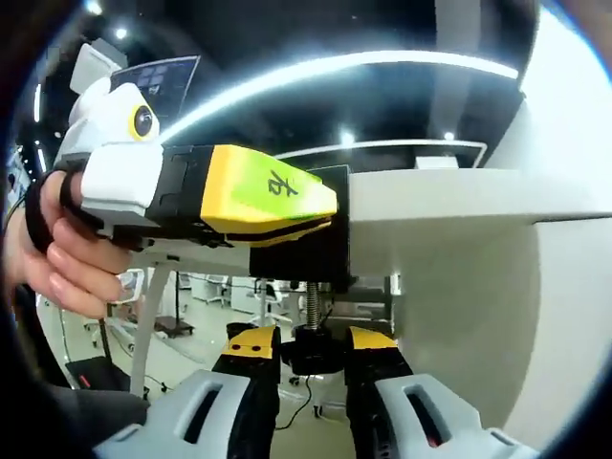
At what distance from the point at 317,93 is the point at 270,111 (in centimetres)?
77.7

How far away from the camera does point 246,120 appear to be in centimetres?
272.8

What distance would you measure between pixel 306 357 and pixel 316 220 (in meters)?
0.070

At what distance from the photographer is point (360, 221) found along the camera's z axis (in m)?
0.087

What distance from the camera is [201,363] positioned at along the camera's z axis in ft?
3.428

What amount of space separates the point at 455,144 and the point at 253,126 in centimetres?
337.9

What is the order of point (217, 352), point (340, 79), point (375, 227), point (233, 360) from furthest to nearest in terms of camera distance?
point (340, 79) > point (217, 352) > point (375, 227) > point (233, 360)

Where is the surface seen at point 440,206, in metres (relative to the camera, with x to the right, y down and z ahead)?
(0.054, -0.011, 0.076)

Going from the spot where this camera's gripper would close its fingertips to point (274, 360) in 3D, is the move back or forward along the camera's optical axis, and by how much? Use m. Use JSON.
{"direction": "back", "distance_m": 0.052}

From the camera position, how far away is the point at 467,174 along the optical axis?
0.073 metres

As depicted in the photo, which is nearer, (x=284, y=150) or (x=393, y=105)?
(x=393, y=105)

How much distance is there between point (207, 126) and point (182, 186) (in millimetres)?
3671

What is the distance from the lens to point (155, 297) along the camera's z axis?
1.650 feet

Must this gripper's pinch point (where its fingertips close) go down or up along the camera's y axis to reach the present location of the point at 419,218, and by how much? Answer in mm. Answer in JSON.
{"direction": "up", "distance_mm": 61}

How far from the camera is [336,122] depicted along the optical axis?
9.139 ft

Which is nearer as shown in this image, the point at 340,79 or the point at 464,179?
the point at 464,179

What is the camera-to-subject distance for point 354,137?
305.6cm

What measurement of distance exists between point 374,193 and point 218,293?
150.90 inches

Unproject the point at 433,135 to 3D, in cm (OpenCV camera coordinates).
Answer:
(196.5, -159.2, 268.6)

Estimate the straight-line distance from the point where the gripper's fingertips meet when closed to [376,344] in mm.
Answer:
51

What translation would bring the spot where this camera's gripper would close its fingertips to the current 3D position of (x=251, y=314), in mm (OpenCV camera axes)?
(-984, 1199, 2616)

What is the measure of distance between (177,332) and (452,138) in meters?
4.626

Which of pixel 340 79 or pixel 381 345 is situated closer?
pixel 381 345

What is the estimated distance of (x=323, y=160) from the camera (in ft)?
11.684

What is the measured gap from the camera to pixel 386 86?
2.017 meters

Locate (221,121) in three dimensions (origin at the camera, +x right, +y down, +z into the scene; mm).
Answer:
(-1537, -1771, 2685)

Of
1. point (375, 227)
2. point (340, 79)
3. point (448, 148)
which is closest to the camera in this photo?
point (375, 227)
